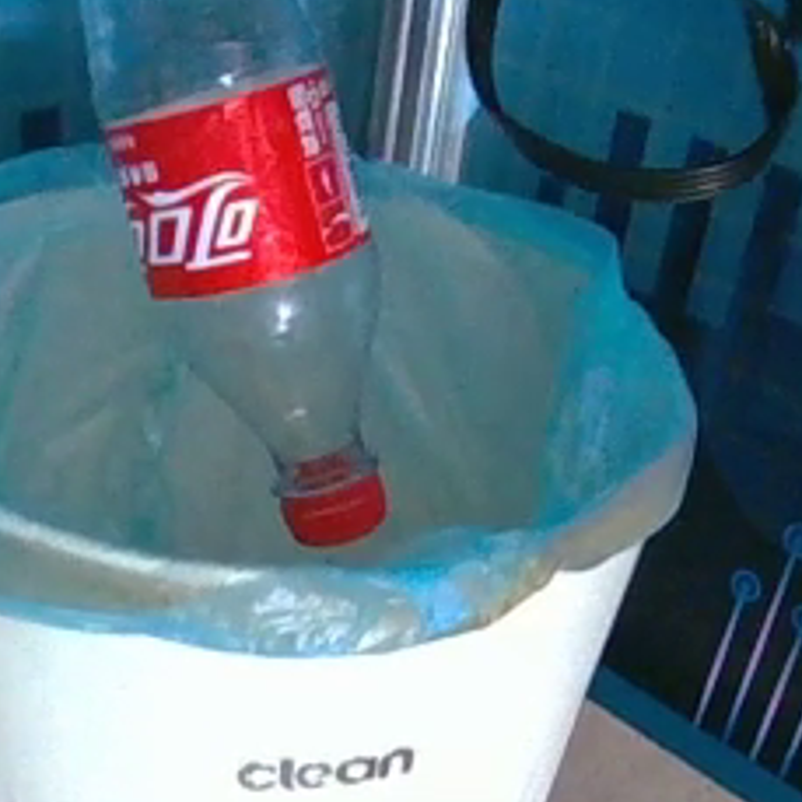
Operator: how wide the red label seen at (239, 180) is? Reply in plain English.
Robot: The real width of the red label seen at (239, 180) is roughly 58 mm.
